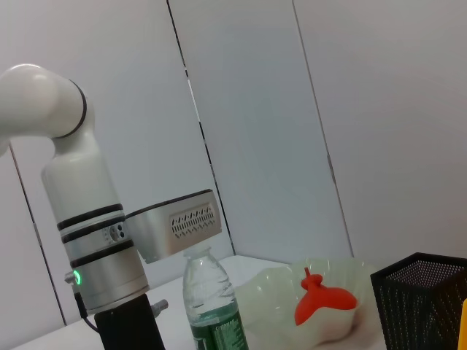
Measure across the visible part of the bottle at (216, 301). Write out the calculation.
Real span ~ 6.0 cm
Endpoints: (185, 309), (235, 297)
Span in pixels = sqrt((235 - 185)**2 + (309 - 297)**2) = 51 px
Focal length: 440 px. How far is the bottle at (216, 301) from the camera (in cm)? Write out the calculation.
Distance = focal length * real span / span in pixels = 440 * 6.0 / 51 = 51.8 cm
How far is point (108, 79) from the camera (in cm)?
95.5
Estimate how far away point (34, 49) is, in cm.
88.4
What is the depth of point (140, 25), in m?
0.997
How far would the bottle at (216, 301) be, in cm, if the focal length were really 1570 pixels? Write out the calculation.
Distance = focal length * real span / span in pixels = 1570 * 6.0 / 51 = 184.7 cm
